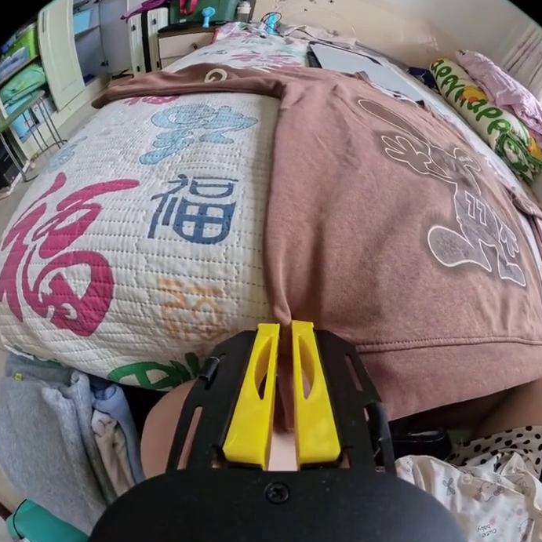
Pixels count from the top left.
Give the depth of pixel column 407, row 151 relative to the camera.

Close to 33.3 cm.

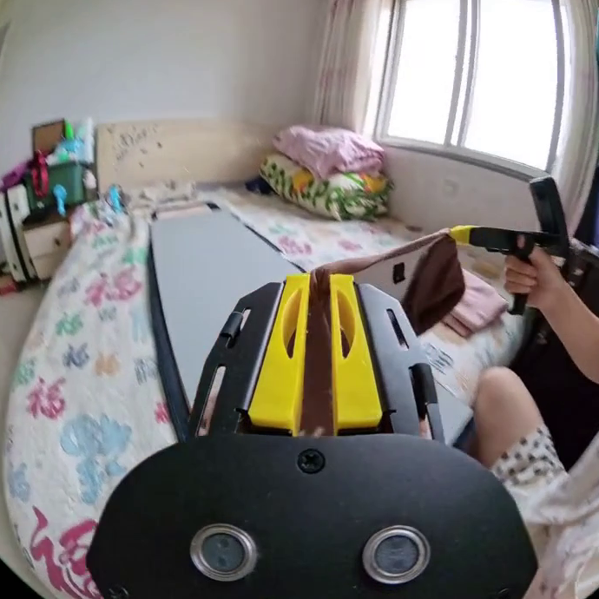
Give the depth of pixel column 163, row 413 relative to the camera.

Close to 43.4 cm.

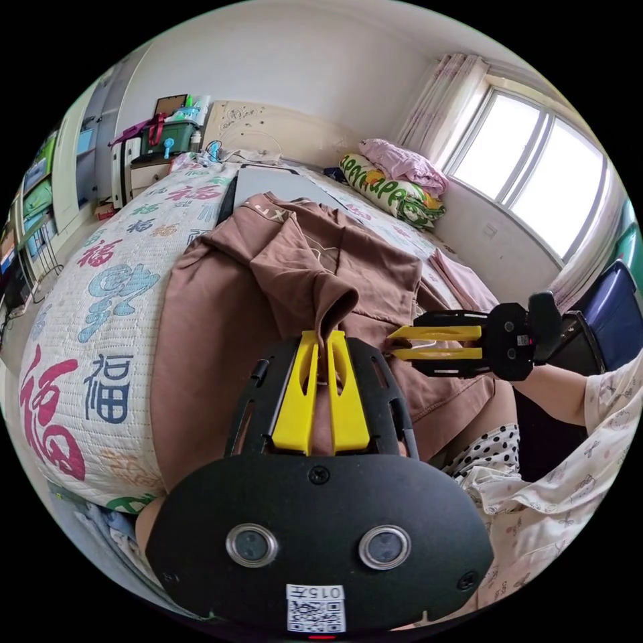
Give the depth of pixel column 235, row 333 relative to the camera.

Close to 24.1 cm.

